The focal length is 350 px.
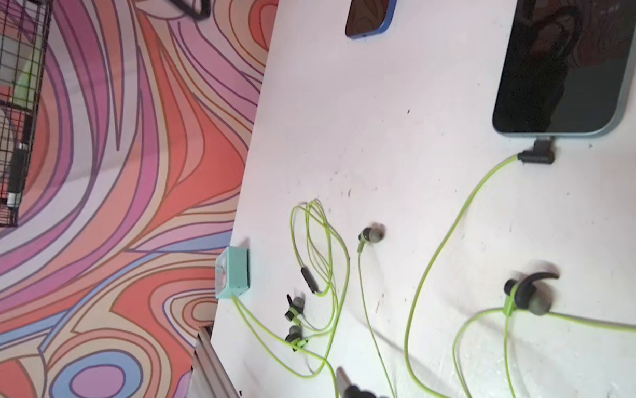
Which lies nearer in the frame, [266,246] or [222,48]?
[266,246]

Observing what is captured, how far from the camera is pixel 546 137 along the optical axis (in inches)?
7.57

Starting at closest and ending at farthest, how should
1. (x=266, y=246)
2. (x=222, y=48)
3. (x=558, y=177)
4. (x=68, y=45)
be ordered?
1. (x=558, y=177)
2. (x=266, y=246)
3. (x=68, y=45)
4. (x=222, y=48)

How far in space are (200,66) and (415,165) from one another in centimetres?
47.2

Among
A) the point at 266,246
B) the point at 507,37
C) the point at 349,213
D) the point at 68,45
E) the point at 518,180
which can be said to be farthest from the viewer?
the point at 68,45

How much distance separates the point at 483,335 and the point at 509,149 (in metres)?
0.114

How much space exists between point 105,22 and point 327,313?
0.508 metres

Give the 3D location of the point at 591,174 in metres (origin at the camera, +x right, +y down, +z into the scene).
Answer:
(0.148, -0.013, 0.170)

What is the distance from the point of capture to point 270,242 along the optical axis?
487 mm

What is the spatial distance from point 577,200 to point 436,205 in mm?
98

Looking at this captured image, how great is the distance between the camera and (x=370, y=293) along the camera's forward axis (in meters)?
0.302

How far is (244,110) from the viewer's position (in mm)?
664

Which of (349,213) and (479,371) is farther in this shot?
(349,213)

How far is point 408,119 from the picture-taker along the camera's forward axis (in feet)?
0.981

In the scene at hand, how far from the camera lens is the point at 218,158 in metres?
0.653

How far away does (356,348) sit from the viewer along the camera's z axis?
0.305 m

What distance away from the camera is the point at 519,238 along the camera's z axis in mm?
197

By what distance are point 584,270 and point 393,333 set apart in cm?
14.8

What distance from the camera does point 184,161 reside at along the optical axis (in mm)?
630

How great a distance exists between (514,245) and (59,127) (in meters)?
0.607

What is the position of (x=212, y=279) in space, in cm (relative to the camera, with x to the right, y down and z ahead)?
(-18.9, 14.1, 67.3)

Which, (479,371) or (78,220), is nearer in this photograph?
(479,371)

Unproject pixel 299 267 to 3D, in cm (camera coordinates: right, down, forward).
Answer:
(-1.9, 7.6, 41.3)
